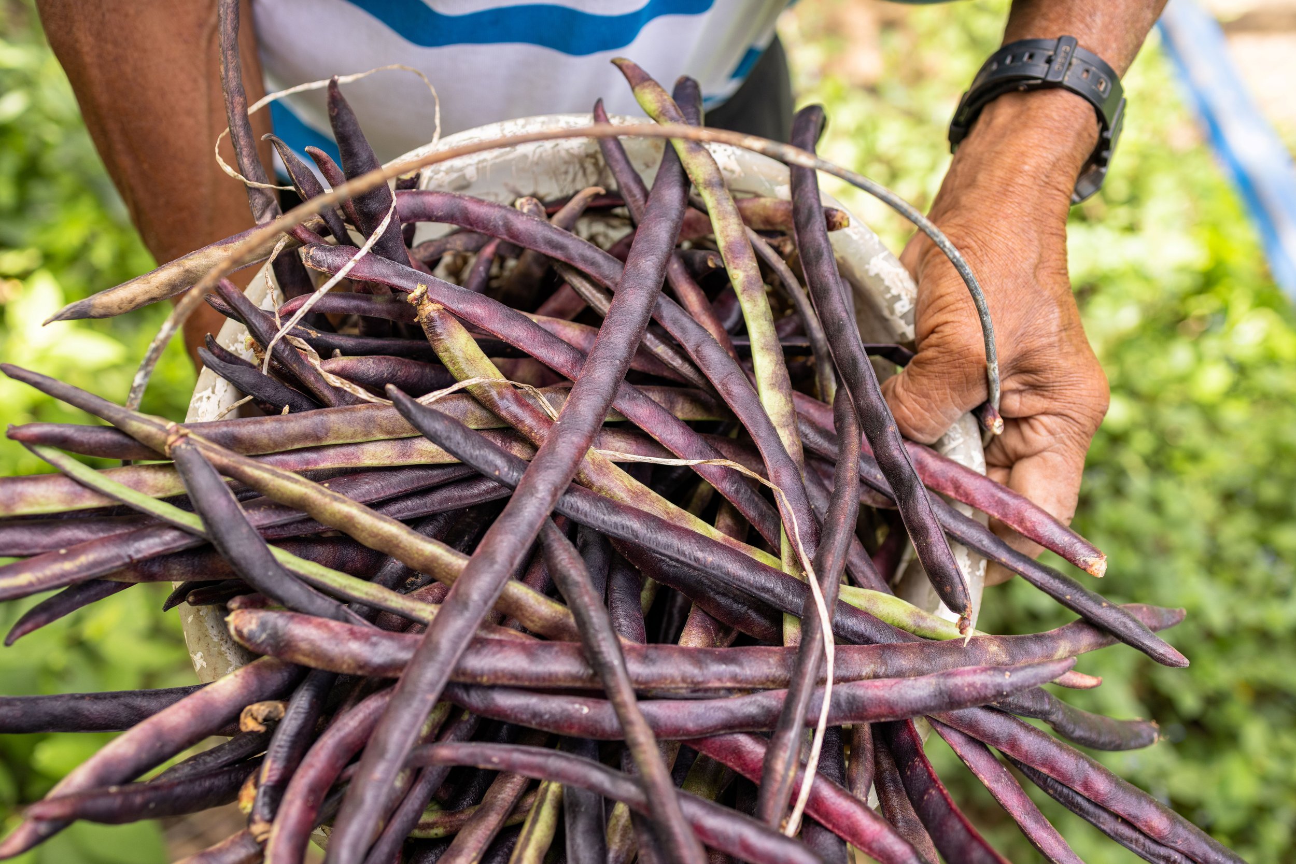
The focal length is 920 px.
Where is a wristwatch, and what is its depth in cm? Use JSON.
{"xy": [1047, 76], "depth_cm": 41.0}
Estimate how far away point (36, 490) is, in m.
0.28
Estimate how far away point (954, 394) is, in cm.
35.7
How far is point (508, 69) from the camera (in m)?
0.47
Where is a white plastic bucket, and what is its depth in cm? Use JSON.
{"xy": [568, 179], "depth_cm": 40.1}
